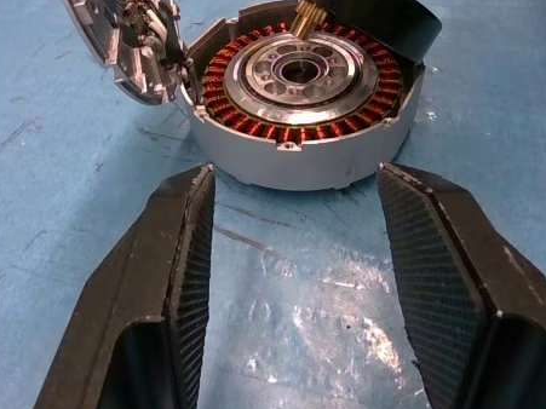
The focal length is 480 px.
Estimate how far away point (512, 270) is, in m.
0.067
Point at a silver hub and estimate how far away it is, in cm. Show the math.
Pixel: (283, 79)
Edge pixels: (224, 81), (376, 76)
Span in the image = √((376 − 224)² + (81 − 76)²) = 152 px
True span ≈ 5.7 cm
Distance from the camera = focal length × true span ÷ span in the image = 480 × 5.7 ÷ 152 = 18.0 cm
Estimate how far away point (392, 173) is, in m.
0.110
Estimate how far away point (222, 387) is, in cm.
12.9
